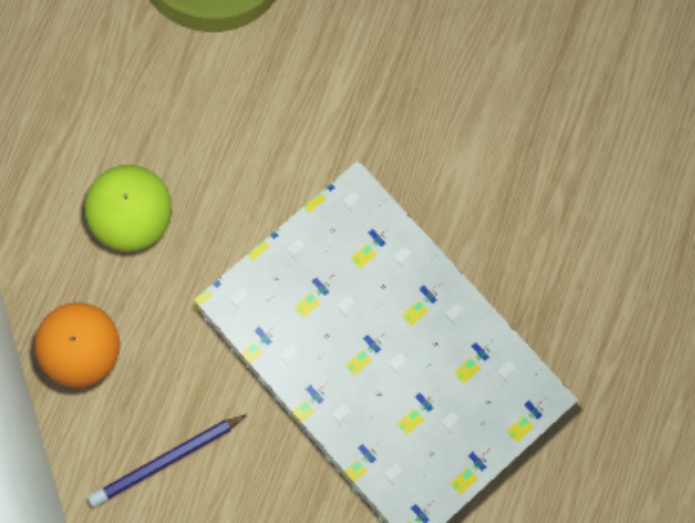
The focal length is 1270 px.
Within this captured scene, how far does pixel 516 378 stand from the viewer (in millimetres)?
936

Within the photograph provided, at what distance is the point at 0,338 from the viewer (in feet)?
2.749

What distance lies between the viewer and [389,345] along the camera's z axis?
3.050 ft

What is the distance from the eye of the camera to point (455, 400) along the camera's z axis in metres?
0.927

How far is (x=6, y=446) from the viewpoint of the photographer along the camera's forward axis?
2.269 feet

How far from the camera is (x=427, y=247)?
949 mm

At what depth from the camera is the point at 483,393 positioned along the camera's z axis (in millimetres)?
931

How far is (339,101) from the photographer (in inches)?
39.46
